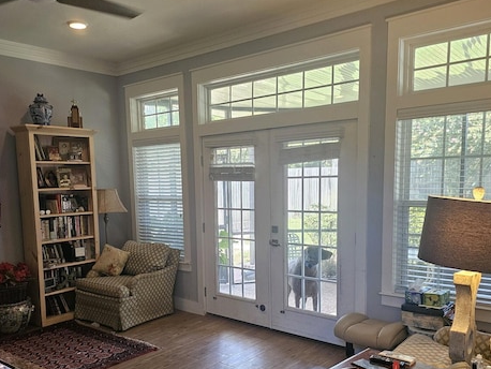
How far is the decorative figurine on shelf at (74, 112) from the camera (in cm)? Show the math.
Opposite edges: (75, 100), (75, 127)
Real size ≈ 31.3 cm
Apparent size = 127 - 100 = 27 px
Focal length ≈ 450 px
Distance from the camera = focal length × real size / apparent size = 450 × 31.3 / 27 = 521.7 cm
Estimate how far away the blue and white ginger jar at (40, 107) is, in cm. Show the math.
Opposite edges: (40, 93), (40, 125)
Real size ≈ 33.9 cm
Apparent size = 125 - 93 = 32 px
Distance from the camera = focal length × real size / apparent size = 450 × 33.9 / 32 = 476.7 cm
